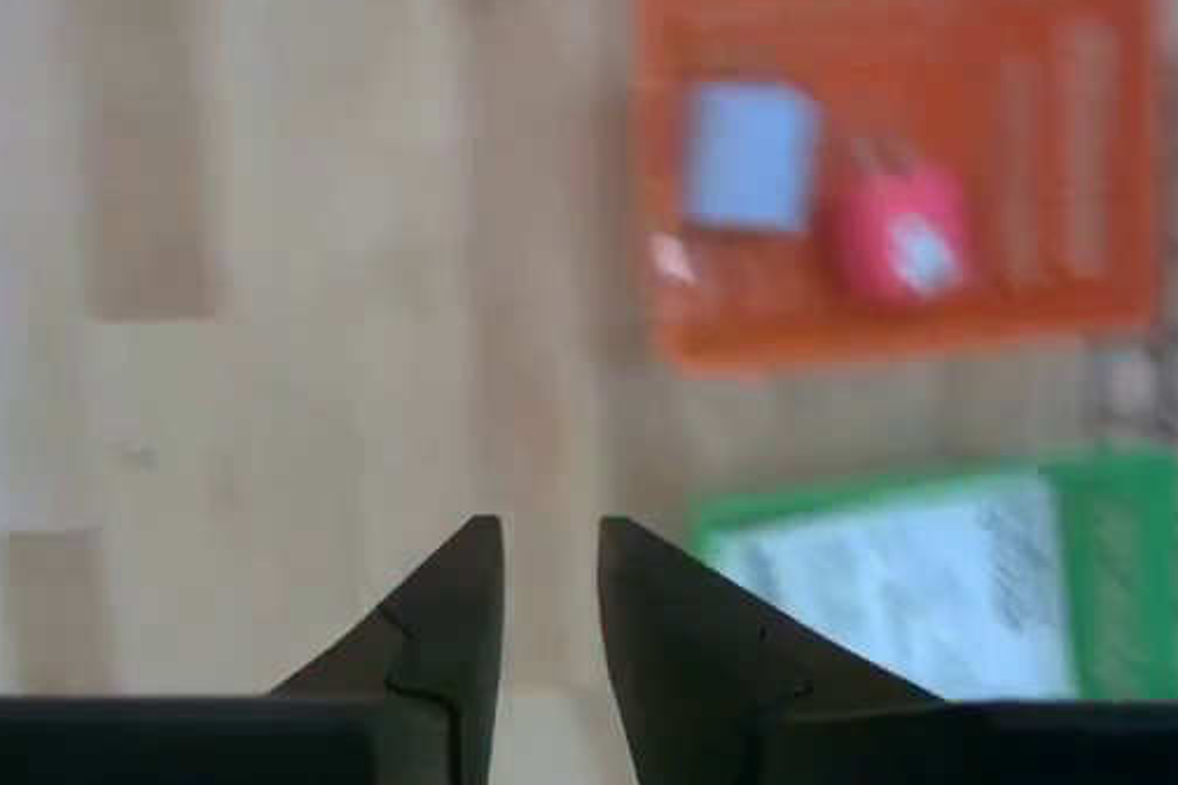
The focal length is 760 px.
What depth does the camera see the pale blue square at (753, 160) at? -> Somewhere near 244 millimeters.
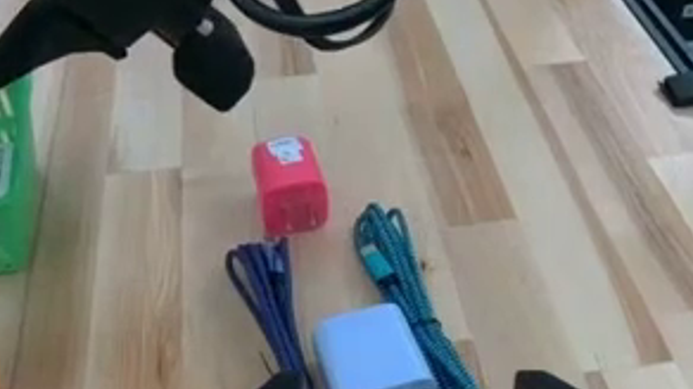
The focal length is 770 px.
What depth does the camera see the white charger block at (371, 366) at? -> Somewhere near 318 millimeters.
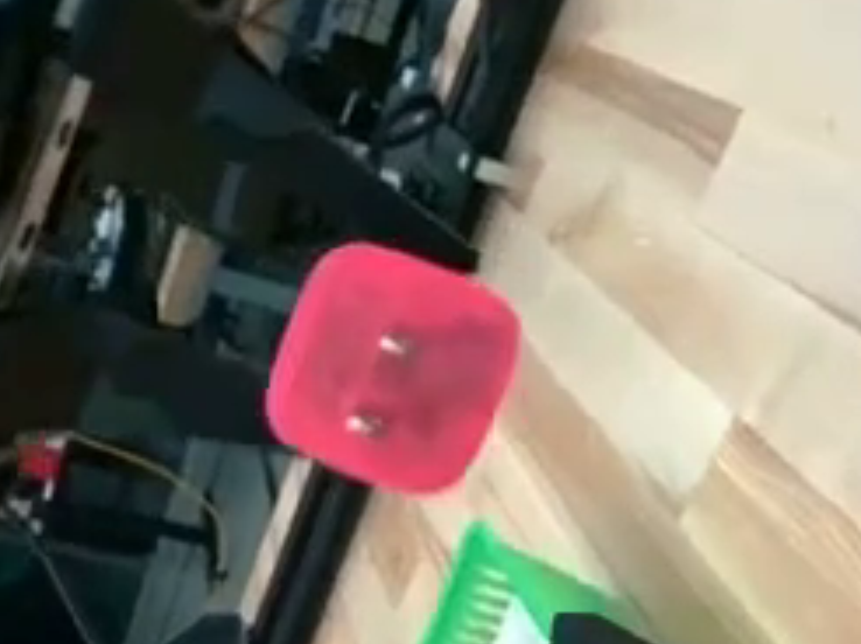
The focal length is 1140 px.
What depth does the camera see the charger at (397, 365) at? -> Somewhere near 173 millimeters.
